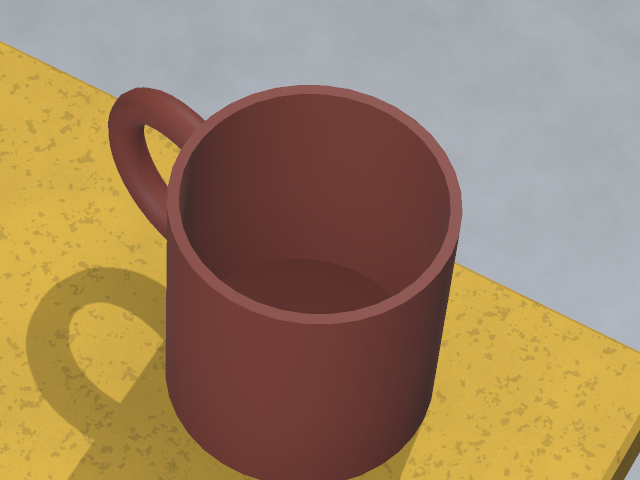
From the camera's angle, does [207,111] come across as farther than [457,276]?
Yes

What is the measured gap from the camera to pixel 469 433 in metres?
0.710

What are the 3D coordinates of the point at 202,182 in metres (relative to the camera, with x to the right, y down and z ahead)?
(-0.031, -0.015, 0.680)

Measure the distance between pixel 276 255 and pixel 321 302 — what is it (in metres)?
0.019

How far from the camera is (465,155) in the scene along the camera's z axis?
1.789 meters

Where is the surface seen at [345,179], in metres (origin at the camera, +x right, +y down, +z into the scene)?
(0.007, -0.016, 0.702)

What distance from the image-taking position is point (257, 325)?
2.094 ft

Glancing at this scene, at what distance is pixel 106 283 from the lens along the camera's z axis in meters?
0.732

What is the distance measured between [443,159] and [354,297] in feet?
0.254

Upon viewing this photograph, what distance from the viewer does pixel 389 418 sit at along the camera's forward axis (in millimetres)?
684

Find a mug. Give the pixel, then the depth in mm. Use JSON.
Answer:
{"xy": [299, 243], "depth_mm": 729}

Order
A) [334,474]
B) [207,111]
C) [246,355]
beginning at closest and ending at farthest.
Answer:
[246,355]
[334,474]
[207,111]

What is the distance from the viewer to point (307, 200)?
2.337ft

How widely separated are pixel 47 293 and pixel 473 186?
3.483ft

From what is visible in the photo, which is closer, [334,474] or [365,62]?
[334,474]

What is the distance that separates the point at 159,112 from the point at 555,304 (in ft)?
3.484

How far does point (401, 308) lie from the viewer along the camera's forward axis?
640 millimetres

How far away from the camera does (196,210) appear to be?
0.686 m
